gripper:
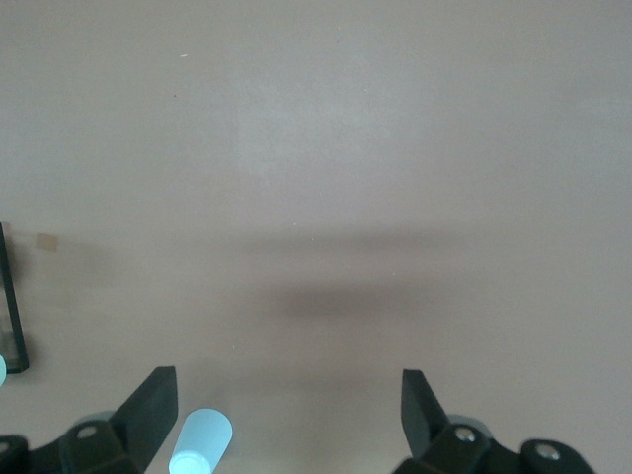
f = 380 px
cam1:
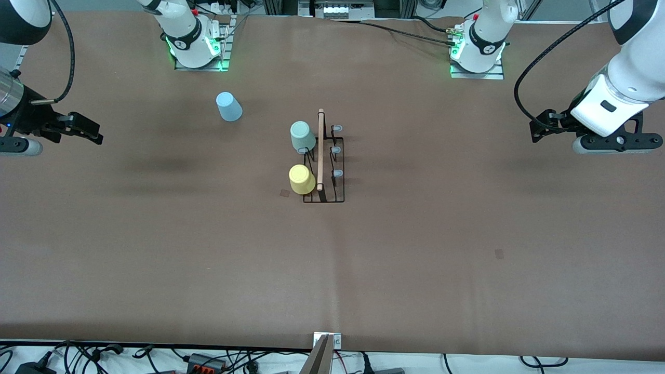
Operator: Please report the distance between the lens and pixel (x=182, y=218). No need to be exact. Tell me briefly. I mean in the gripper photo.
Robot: Close to 53 centimeters.
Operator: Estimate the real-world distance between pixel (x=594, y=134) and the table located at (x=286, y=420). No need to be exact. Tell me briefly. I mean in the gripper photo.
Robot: Estimated: 59 centimeters.
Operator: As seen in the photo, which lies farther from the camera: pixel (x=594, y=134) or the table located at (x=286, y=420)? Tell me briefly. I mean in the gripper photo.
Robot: It's the table located at (x=286, y=420).
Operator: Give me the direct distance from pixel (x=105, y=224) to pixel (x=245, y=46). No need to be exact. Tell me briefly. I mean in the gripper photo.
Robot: They're about 31 centimeters apart.
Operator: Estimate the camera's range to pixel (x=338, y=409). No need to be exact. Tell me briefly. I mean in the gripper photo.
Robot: It's roughly 58 centimeters from the lens.
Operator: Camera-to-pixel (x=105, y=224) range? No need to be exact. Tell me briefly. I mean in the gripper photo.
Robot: Somewhere near 53 centimeters.
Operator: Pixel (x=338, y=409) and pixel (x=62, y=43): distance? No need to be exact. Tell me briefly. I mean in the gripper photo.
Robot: approx 63 centimeters
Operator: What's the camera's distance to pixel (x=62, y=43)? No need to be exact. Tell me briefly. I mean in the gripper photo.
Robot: Its depth is about 49 centimeters.
